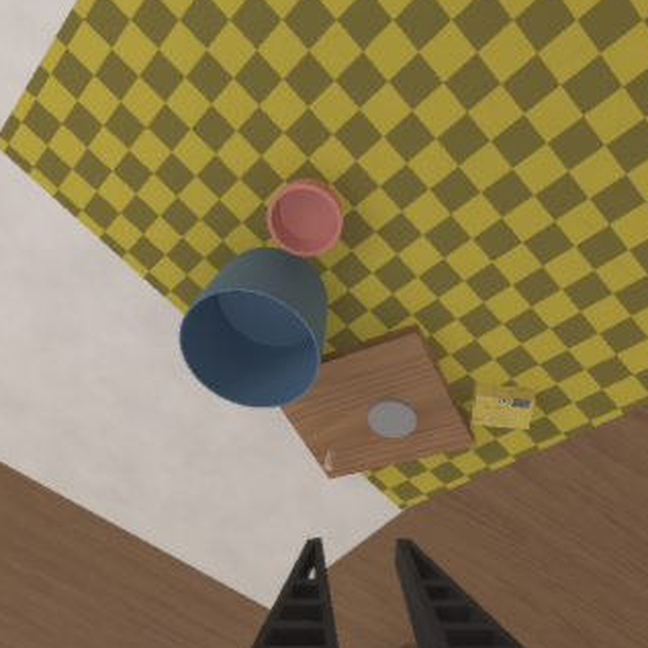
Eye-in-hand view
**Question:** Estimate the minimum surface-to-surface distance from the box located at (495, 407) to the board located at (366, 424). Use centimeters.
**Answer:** 0.7

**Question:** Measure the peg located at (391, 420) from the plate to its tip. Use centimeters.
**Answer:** 0.6

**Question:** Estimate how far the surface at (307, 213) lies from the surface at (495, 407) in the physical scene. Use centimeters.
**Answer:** 24.4

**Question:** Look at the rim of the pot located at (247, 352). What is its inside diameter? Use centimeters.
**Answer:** 11.5

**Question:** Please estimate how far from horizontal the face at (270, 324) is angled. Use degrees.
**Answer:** 0

